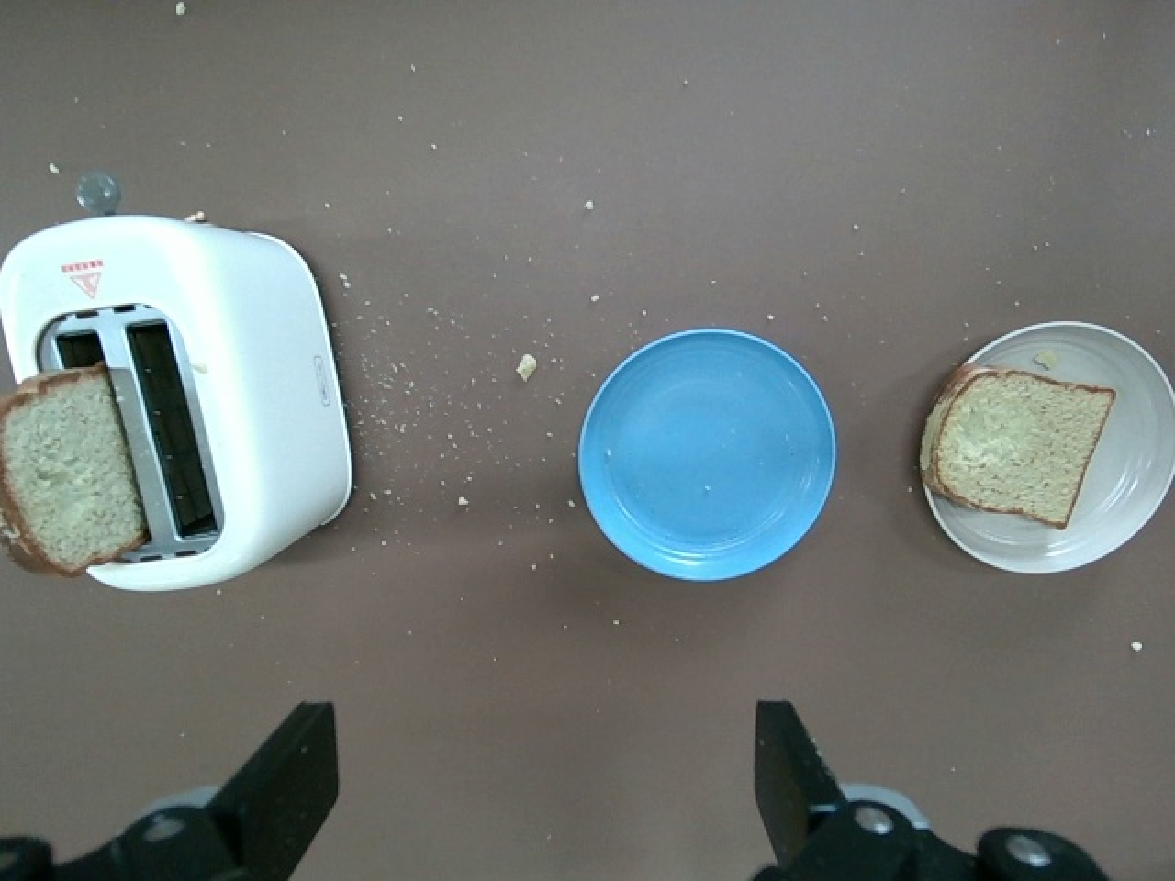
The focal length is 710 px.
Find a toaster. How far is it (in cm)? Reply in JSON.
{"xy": [202, 316], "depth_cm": 39.9}
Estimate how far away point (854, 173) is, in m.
0.53
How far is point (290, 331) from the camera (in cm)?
48.3
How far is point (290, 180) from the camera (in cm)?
53.8
